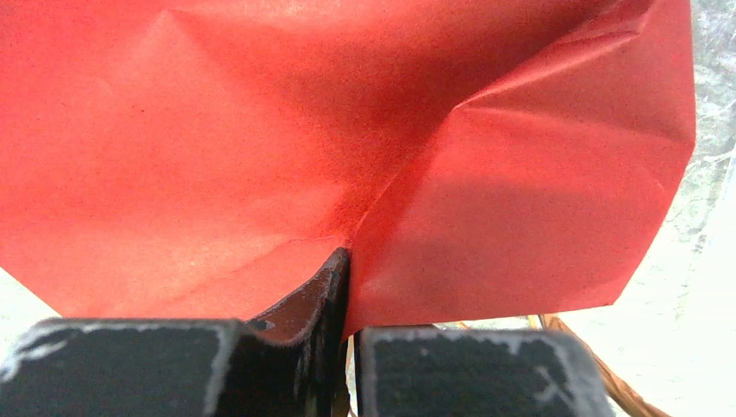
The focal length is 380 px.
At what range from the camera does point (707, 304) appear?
0.305 m

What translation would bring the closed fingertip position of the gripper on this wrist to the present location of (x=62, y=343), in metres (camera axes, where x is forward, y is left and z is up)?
(-0.116, 0.021, 0.005)

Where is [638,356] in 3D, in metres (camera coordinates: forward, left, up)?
(0.312, -0.229, -0.123)

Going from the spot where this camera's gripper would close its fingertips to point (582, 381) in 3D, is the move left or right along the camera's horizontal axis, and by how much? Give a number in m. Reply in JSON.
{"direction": "right", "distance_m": 0.024}

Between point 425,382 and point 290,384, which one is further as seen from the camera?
point 290,384

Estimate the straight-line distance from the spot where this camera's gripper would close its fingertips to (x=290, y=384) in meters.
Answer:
0.097

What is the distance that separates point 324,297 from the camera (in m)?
0.096

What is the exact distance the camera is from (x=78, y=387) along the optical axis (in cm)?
3.1

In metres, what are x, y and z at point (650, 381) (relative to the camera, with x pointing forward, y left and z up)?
(0.318, -0.244, -0.147)

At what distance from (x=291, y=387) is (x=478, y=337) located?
1.25 inches

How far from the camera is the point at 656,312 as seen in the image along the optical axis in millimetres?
304

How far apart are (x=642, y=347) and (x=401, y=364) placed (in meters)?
0.374

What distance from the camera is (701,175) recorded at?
0.281 m

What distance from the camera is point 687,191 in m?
0.283

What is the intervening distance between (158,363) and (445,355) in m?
0.025

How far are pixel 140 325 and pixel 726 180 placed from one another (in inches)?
15.21

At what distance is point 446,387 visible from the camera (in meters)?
0.031

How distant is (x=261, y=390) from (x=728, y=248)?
391mm

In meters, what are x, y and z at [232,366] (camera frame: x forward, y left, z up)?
(0.035, 0.013, -0.015)

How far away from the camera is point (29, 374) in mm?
31

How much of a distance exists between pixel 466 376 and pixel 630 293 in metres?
0.341

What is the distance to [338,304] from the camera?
0.111 metres
